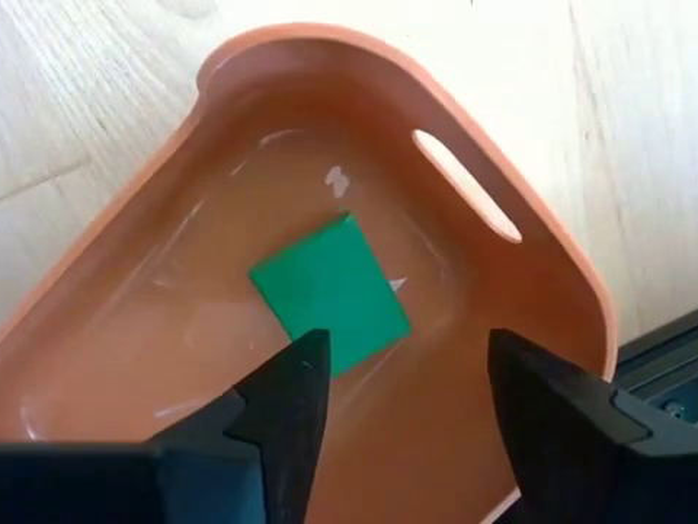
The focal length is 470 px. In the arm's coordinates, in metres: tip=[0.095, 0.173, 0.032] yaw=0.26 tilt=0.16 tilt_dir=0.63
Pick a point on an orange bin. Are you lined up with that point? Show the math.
Orange bin: pixel (144, 326)
Going straight down, the gripper lands at: (385, 293)
Error right in the picture ≈ -0.070 m
Error up in the picture ≈ -0.008 m
Picture right, in the arm's axes = (cos(yaw), sin(yaw)) = (cos(0.26), sin(0.26)) = (0.966, 0.257)
Picture up, in the arm's axes = (-sin(yaw), cos(yaw)) = (-0.257, 0.966)
Move = error right × picture right + error up × picture up = -0.070 × (0.966, 0.257) + (-0.008) × (-0.257, 0.966) = (-0.066, -0.026) m
Target = tip + move = (0.095, 0.173) + (-0.066, -0.026) = (0.029, 0.147) m
Length of the move = √((-0.066)² + (-0.026)²) = 0.071 m
Lined up (within 0.02 m)? 0.071 ≥ 0.02, so no
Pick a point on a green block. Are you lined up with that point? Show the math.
Green block: pixel (322, 283)
Going straight down, the gripper lands at: (385, 293)
Error right in the picture ≈ -0.019 m
Error up in the picture ≈ 0.004 m
Picture right, in the arm's axes = (cos(yaw), sin(yaw)) = (cos(0.26), sin(0.26)) = (0.966, 0.257)
Picture up, in the arm's axes = (-sin(yaw), cos(yaw)) = (-0.257, 0.966)
Move = error right × picture right + error up × picture up = -0.019 × (0.966, 0.257) + 0.004 × (-0.257, 0.966) = (-0.019, -0.001) m
Target = tip + move = (0.095, 0.173) + (-0.019, -0.001) = (0.076, 0.172) m
Length of the move = √((-0.019)² + (-0.001)²) = 0.019 m
Lined up (within 0.02 m)? 0.019 < 0.02, so yes
